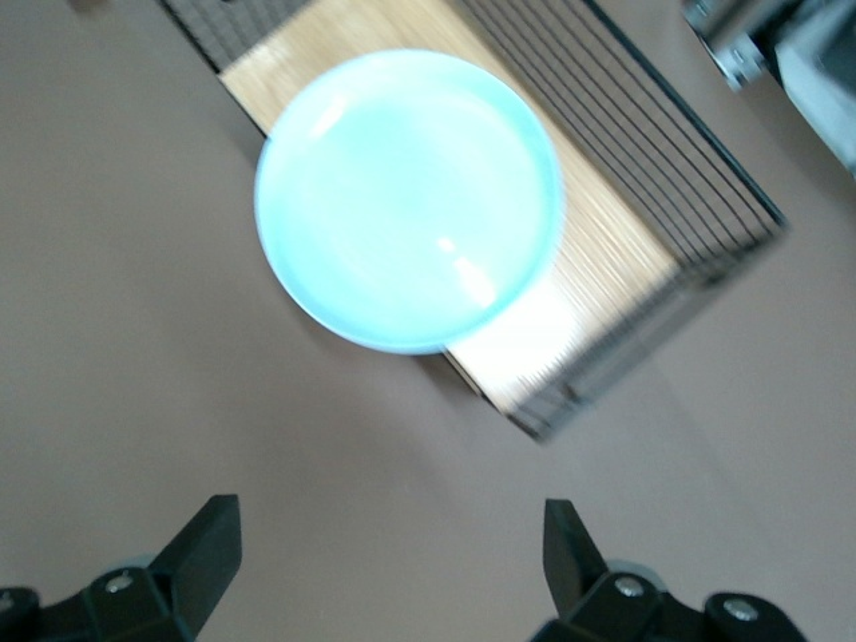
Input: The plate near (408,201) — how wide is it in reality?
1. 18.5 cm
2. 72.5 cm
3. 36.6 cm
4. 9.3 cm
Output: 1.
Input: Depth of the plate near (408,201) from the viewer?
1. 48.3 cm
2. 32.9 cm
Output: 2.
